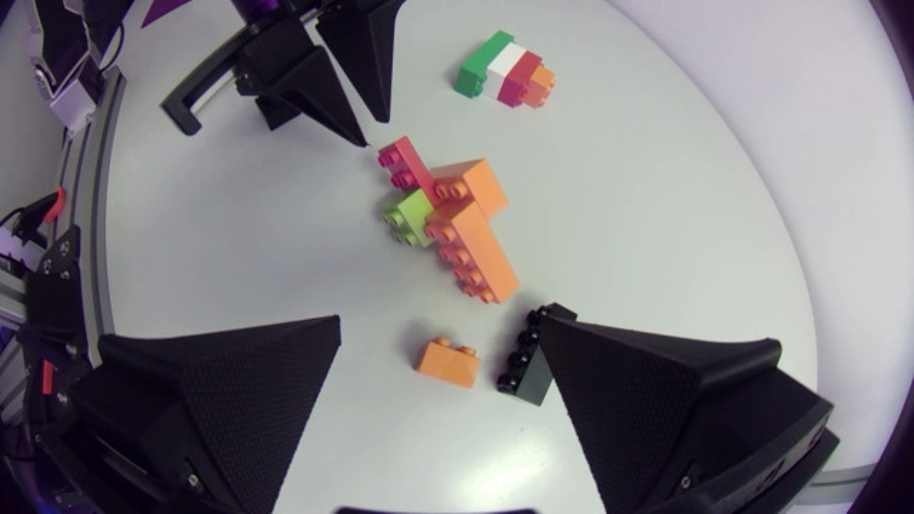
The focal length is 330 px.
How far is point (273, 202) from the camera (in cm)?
22.0
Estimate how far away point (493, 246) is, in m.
0.182
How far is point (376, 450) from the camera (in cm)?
17.0
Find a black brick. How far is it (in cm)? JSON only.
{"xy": [527, 354], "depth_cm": 18.1}
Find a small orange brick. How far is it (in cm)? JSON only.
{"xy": [446, 361], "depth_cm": 16.9}
